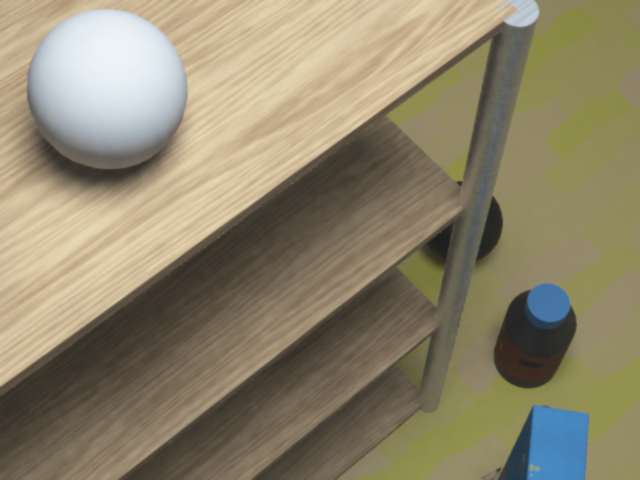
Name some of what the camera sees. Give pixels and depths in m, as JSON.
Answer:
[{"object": "bottle", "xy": [535, 336], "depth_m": 0.818}]

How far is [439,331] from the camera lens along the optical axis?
0.742 meters

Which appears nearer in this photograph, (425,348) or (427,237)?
(427,237)

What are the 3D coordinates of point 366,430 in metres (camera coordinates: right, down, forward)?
(0.035, 0.144, 0.868)

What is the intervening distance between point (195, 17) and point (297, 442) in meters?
0.327

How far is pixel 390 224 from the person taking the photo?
595mm

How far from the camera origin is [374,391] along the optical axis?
2.896 feet

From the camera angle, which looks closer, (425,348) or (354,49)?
(354,49)

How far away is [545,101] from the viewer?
1.012 m

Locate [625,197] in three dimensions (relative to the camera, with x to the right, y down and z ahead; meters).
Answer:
(0.258, -0.036, 0.967)

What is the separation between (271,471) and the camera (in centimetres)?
85.4

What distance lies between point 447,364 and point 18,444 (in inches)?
13.52

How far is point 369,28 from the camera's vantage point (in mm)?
458

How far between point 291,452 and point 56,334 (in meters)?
0.485

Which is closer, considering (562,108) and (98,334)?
(98,334)

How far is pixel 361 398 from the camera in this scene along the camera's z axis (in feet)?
2.888

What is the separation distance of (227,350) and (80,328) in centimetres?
17.0

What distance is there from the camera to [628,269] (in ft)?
3.071
